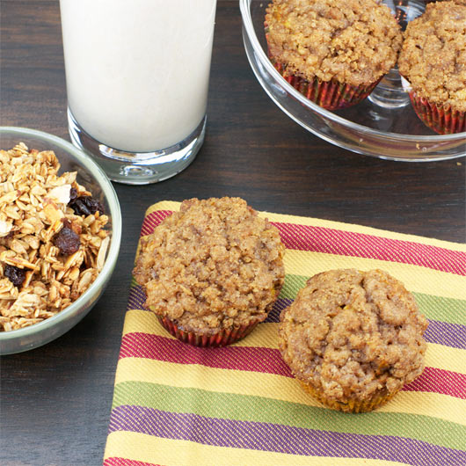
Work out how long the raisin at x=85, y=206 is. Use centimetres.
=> 1.7 centimeters
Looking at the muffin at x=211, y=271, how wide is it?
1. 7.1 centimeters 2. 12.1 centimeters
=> 1. 7.1 centimeters
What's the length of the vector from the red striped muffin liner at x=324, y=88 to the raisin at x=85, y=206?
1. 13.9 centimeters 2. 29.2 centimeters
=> 1. 13.9 centimeters
